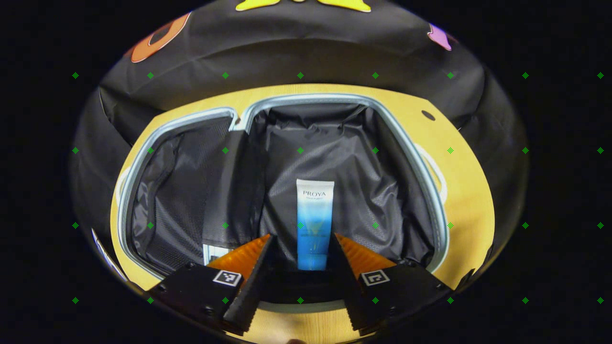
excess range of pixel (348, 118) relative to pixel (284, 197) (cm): 5.7
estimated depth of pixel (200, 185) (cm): 15.6
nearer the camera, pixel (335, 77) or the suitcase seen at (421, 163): suitcase seen at (421, 163)
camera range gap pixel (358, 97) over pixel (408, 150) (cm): 5.4
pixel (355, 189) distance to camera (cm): 19.3
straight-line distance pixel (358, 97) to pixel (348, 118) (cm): 4.8
